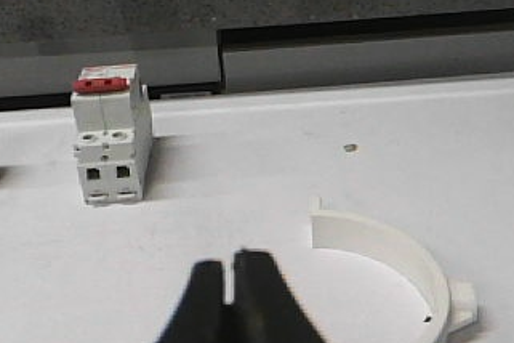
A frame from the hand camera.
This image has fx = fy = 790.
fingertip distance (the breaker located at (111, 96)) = 0.354 meters
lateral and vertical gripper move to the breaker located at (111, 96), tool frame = left 0.073 meters and down 0.089 meters
